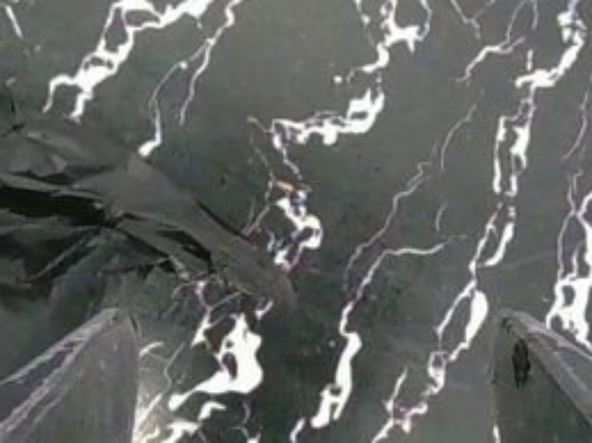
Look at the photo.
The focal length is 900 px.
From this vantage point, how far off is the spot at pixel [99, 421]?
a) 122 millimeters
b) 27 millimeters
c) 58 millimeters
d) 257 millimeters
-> a
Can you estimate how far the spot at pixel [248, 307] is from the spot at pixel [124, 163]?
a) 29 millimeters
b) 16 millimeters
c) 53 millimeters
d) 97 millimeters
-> d
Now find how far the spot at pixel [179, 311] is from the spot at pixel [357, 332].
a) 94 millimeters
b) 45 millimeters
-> a
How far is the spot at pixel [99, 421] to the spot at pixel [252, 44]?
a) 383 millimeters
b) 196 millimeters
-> a
